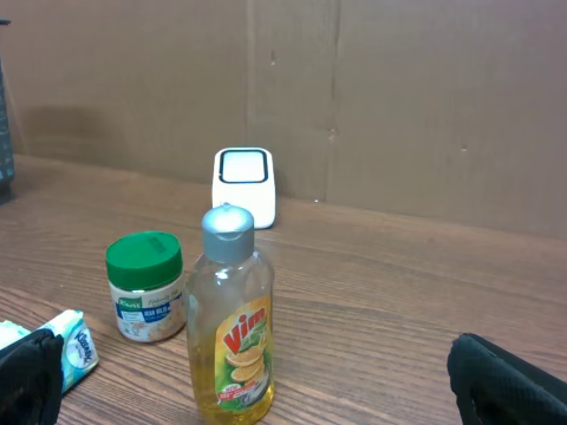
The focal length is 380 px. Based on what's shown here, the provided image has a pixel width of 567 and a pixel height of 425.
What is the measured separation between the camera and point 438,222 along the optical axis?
23.43 inches

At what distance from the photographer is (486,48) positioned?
49.4 cm

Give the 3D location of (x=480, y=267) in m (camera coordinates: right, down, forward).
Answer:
(0.243, 0.068, 0.482)

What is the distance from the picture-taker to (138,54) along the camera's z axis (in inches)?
27.13

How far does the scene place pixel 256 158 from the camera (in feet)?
1.946

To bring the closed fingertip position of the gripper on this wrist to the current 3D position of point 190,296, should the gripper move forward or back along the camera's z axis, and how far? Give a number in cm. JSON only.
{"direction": "forward", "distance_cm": 14.5}

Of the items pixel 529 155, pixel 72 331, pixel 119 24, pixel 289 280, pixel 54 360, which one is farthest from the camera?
pixel 119 24

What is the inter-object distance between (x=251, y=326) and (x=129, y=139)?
64.9cm

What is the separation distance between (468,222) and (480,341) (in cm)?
55.3

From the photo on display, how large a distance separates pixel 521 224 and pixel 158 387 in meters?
0.525

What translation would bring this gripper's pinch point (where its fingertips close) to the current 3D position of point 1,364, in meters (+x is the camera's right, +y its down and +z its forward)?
(-0.051, -0.005, -0.023)

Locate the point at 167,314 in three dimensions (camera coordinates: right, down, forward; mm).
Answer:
(-105, 92, 341)

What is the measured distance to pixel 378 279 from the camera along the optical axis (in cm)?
45.5

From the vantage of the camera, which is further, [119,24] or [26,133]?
[26,133]

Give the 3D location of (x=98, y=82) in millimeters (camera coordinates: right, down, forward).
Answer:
(-372, -263, 747)

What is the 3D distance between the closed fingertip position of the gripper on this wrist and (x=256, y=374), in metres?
0.183

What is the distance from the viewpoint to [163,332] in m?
0.345

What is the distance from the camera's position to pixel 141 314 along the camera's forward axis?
32.9 centimetres

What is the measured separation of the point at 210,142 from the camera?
70.1 cm

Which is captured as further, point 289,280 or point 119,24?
point 119,24

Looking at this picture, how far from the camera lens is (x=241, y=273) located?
0.228 metres

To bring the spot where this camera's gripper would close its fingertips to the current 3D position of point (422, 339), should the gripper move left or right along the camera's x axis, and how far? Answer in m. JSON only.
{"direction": "right", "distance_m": 0.134}

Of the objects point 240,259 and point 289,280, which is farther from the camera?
point 289,280

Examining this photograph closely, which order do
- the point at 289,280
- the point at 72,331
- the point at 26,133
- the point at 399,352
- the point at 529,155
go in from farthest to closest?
the point at 26,133, the point at 529,155, the point at 289,280, the point at 399,352, the point at 72,331

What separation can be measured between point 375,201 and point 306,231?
140mm

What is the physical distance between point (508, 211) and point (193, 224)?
1.507 ft

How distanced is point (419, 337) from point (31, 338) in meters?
0.352
